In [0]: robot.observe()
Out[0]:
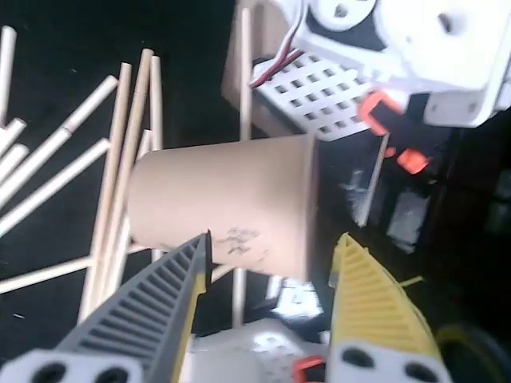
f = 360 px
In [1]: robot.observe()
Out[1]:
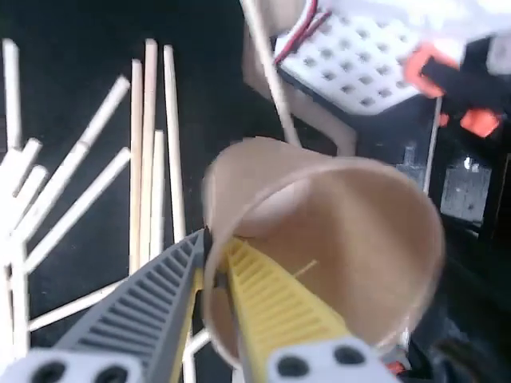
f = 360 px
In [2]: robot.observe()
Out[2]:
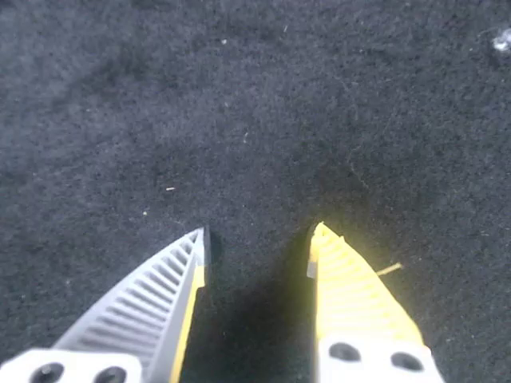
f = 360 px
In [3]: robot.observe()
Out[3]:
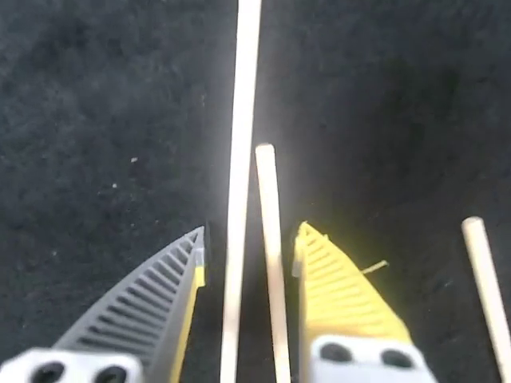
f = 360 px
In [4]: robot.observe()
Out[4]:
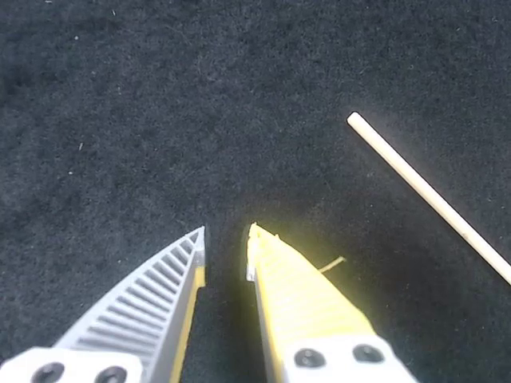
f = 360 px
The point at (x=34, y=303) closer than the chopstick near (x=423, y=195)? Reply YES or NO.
YES
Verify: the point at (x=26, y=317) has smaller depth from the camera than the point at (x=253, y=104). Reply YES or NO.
YES
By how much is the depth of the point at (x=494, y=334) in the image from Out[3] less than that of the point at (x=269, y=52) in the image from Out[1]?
4.3 cm
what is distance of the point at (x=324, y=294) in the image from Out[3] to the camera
9.7 cm
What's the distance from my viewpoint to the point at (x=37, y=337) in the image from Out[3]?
14.3 cm
